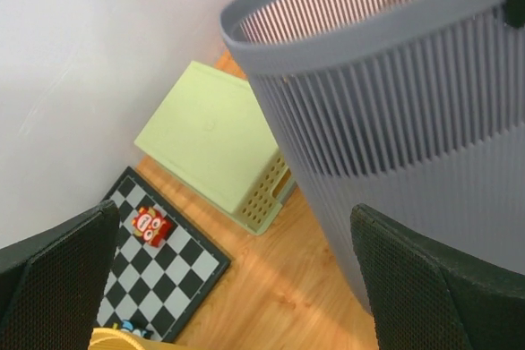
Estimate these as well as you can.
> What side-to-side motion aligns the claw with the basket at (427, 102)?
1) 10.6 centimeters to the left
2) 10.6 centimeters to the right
2
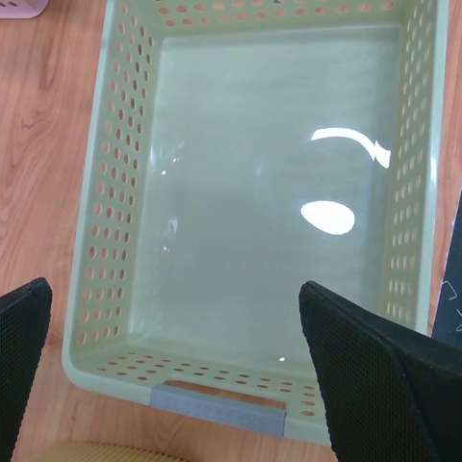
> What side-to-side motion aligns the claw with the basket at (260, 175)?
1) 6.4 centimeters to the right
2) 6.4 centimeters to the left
1
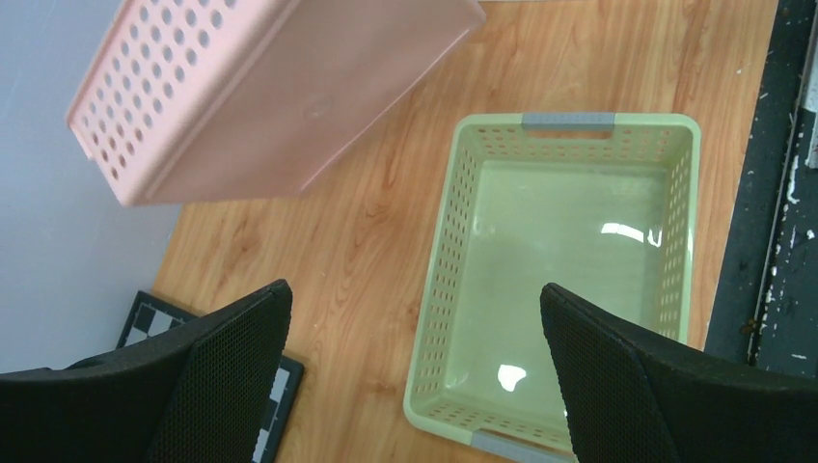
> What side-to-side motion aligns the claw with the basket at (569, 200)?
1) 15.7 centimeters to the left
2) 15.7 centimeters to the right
2
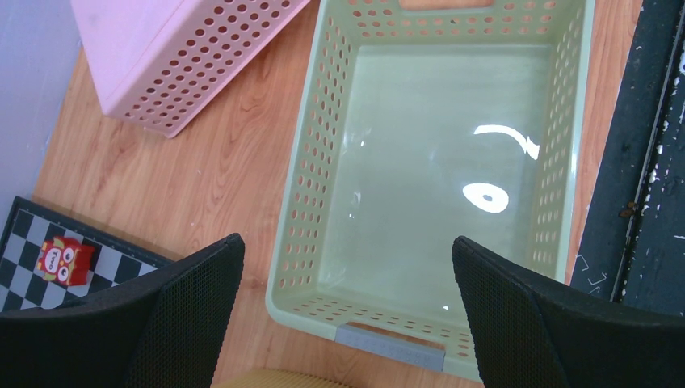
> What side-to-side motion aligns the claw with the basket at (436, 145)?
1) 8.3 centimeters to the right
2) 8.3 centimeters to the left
1
